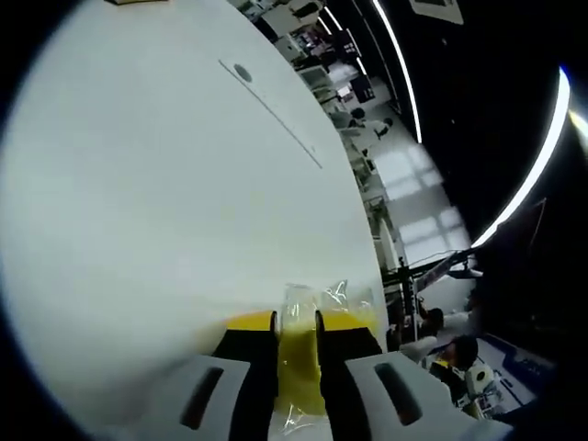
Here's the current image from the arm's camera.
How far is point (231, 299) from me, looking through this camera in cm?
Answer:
11.3
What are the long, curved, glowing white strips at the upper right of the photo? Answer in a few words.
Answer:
Ceiling lights
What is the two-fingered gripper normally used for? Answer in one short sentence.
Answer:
It is used to grasp, hold and move objects.
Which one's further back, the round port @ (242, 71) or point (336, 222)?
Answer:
point (336, 222)
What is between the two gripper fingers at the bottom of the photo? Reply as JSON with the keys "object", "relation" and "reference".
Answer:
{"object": "clear and yellow plastic packet", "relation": "between", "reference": "gripper fingers"}
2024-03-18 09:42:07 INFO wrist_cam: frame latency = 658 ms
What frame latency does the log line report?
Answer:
658 ms
